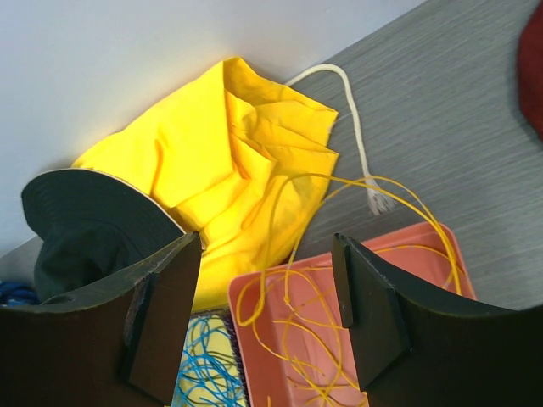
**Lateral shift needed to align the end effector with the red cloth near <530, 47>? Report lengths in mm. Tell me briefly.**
188 mm to the right.

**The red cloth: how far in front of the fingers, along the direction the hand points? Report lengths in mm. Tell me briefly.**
158 mm in the pointing direction.

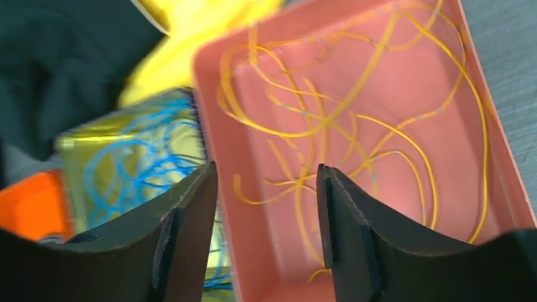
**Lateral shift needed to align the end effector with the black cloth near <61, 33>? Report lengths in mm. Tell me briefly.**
199 mm to the left.

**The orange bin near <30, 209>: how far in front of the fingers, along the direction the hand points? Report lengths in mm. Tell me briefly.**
136 mm in the pointing direction.

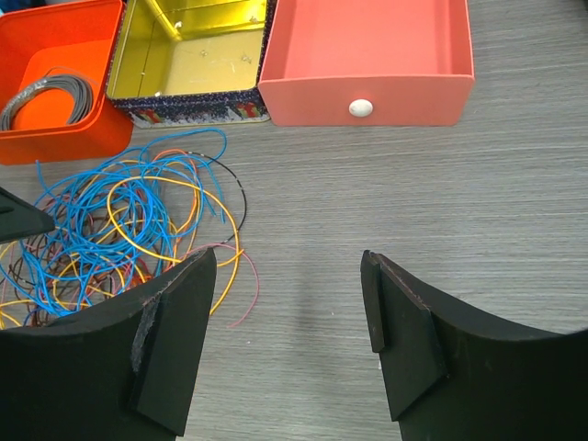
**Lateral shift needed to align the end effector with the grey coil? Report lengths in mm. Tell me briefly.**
272 mm to the left.

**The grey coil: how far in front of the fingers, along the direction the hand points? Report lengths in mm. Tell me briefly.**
330 mm in the pointing direction.

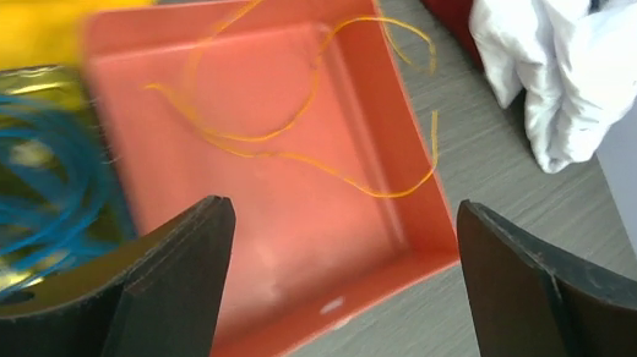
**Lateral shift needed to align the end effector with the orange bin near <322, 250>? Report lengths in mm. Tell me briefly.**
18 mm to the left.

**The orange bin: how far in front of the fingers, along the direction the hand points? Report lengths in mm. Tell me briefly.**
81 mm in the pointing direction.

